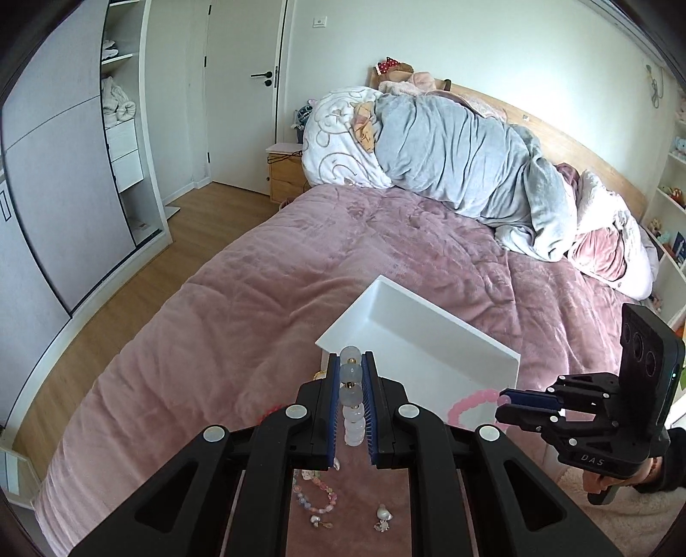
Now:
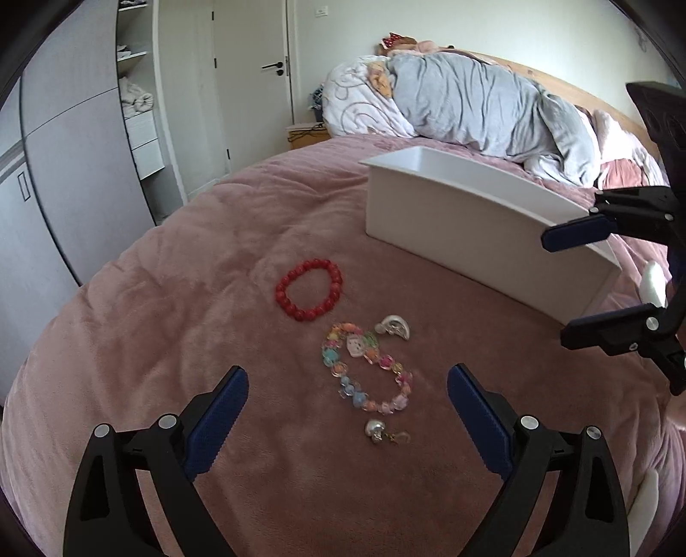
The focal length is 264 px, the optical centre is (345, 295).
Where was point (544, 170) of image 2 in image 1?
[514, 242]
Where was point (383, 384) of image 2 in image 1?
[320, 498]
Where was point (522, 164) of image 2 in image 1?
[494, 229]
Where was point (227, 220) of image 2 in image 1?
[210, 347]
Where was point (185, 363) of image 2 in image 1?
hidden
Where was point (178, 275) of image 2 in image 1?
[180, 404]
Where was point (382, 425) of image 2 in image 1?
[319, 519]
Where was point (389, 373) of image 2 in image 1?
[325, 492]
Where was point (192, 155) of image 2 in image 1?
[172, 157]
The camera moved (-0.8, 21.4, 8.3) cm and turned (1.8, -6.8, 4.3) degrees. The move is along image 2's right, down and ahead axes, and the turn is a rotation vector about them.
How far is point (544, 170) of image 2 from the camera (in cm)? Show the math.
Match in image 1: (514, 242)
Lens distortion: too large to triangulate
Estimated depth: about 62.6 cm
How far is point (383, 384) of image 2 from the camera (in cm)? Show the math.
Match in image 1: (320, 498)
Lens distortion: too large to triangulate
Estimated depth: about 18.4 cm
